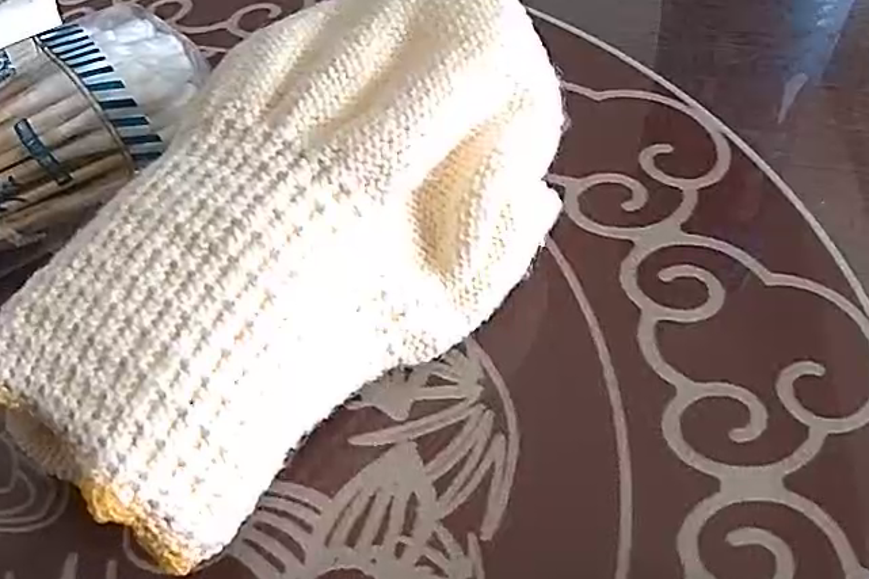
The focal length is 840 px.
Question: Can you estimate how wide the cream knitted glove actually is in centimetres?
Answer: 5.2 cm

